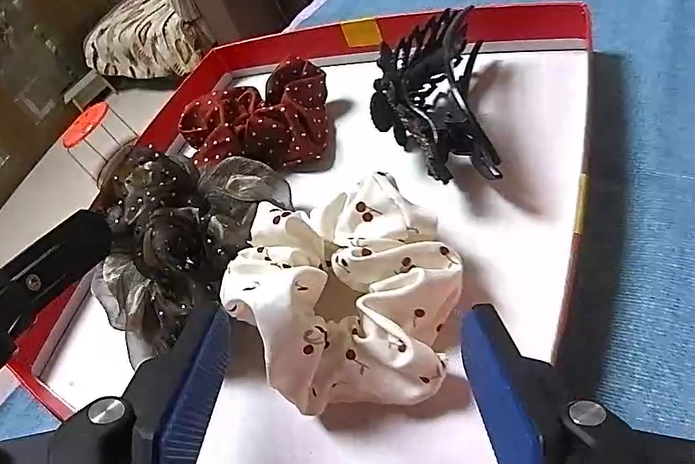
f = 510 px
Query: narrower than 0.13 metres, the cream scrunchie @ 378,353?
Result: Yep
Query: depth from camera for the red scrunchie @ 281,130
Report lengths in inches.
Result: ~9.8 inches
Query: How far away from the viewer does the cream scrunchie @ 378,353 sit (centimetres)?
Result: ~14.9 centimetres
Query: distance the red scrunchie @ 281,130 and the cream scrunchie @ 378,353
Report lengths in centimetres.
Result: ~13.2 centimetres
